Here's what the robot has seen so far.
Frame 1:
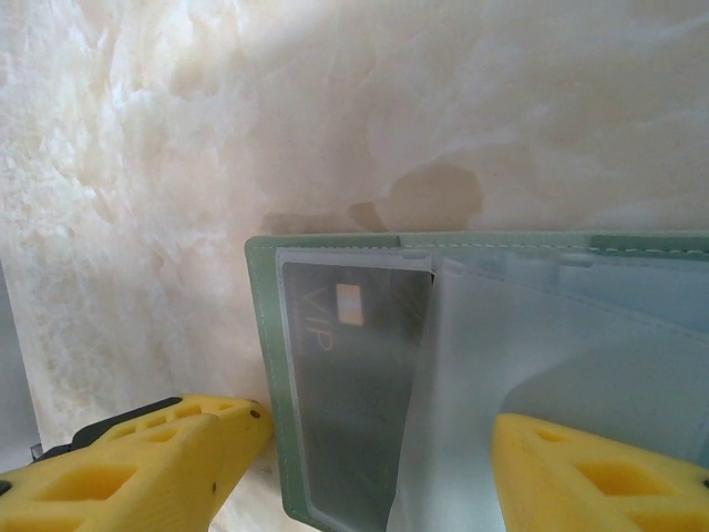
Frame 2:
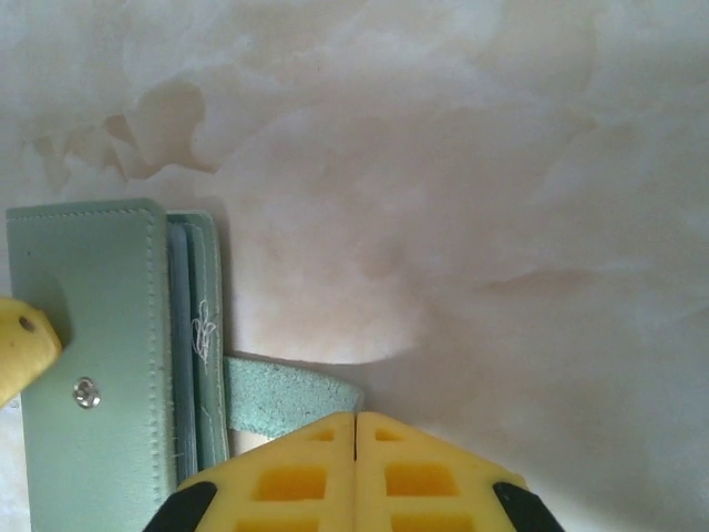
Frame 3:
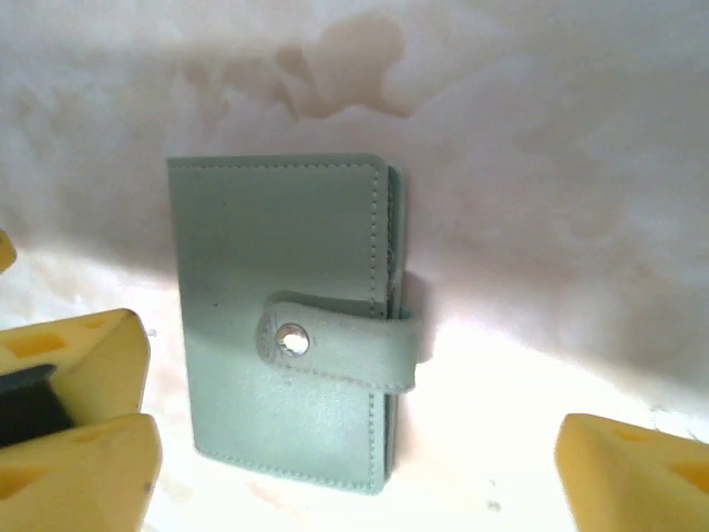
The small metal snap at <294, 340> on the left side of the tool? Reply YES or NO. YES
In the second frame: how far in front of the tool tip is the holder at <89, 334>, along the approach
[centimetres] 3.0
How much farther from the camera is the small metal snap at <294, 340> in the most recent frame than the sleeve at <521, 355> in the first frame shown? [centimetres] 3.3
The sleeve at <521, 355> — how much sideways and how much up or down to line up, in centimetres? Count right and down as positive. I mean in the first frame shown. [3.5, -1.6]
